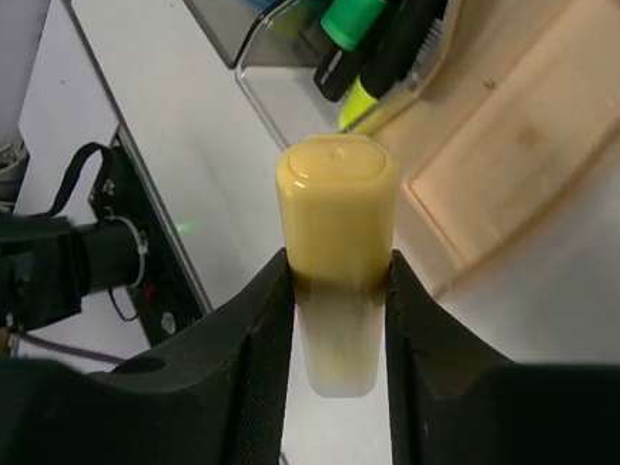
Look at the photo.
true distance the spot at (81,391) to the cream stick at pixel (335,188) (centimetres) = 7.2
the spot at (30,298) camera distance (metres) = 0.432
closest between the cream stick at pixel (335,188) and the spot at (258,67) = cream stick at pixel (335,188)
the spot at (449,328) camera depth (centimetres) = 9.1
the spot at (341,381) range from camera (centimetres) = 17.2
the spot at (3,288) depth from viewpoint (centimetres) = 42.4
